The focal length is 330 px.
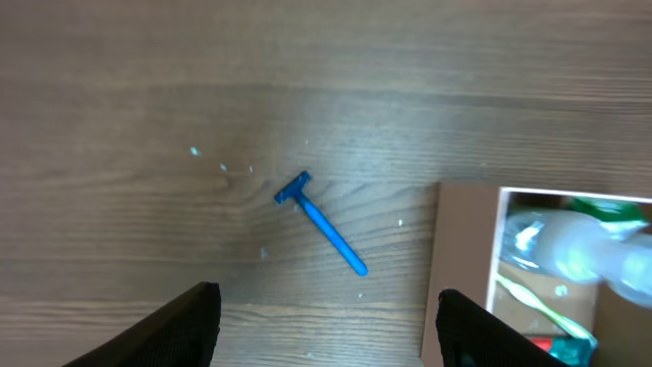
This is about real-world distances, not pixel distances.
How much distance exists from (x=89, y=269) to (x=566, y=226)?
0.393 metres

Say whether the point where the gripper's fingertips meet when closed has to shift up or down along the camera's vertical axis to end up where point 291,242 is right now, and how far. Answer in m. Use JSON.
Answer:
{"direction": "down", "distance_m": 0.022}

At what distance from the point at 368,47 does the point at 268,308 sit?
0.889ft

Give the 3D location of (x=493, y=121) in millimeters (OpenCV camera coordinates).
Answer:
(167, -63, 331)

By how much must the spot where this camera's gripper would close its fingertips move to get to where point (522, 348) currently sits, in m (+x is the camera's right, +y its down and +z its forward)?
(0.037, -0.003, -0.034)

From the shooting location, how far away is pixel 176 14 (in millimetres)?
303

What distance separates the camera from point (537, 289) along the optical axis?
1.125 ft

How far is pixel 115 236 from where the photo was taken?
1.012 feet

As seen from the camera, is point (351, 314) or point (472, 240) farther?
point (351, 314)

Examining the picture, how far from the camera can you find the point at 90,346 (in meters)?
0.312

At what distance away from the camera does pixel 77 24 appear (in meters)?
0.297

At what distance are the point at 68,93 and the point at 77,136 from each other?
0.129ft

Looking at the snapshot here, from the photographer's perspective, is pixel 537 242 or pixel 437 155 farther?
pixel 437 155

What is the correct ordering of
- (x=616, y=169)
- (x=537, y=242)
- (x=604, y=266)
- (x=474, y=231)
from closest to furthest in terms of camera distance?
(x=604, y=266), (x=537, y=242), (x=474, y=231), (x=616, y=169)

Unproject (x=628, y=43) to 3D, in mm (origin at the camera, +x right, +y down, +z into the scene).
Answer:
(308, -145, 336)

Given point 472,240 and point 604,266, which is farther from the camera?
point 472,240

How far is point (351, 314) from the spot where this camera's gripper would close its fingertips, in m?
0.255

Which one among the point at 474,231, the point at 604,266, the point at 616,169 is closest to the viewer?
the point at 604,266

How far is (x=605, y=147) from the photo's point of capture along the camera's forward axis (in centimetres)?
34.1

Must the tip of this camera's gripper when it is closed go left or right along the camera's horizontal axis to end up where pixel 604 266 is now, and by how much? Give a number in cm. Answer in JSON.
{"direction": "right", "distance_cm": 15.5}

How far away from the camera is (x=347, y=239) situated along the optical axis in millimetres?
326

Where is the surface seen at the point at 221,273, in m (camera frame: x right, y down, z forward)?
(-0.102, 0.086, 0.318)

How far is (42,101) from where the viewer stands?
29.8cm

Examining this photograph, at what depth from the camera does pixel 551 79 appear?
333 mm

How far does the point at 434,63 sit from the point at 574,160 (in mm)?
178

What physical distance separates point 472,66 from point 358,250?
0.214 meters

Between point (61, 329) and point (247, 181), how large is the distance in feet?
0.733
